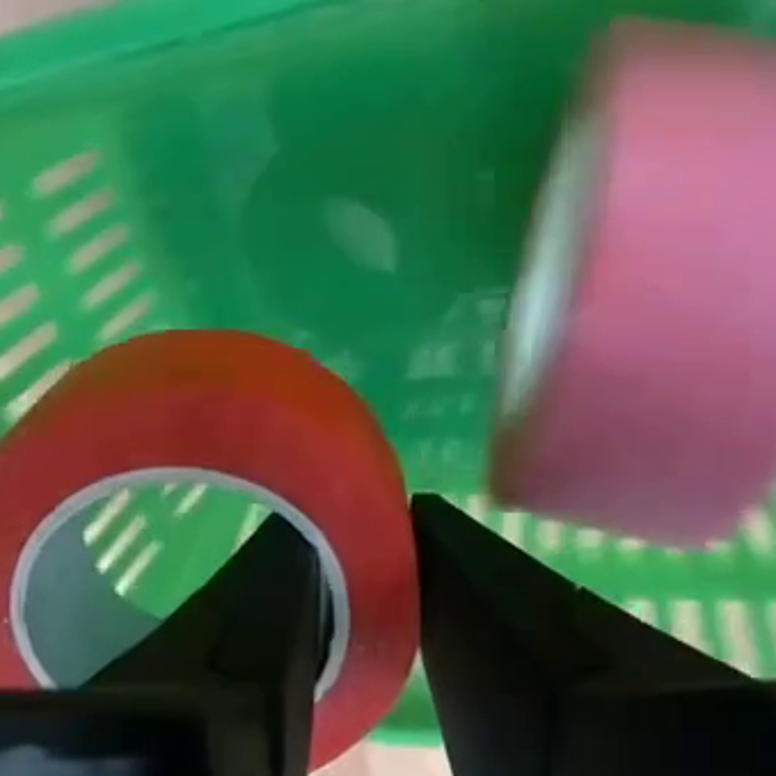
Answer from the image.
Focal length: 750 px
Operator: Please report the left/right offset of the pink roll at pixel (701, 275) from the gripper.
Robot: From here, 3.5 cm to the right.
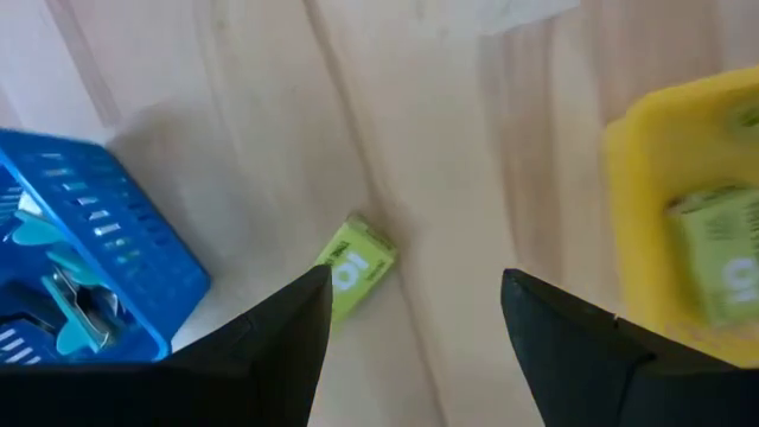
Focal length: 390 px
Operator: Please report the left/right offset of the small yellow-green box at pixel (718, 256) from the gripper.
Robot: From here, 14.0 cm to the right.
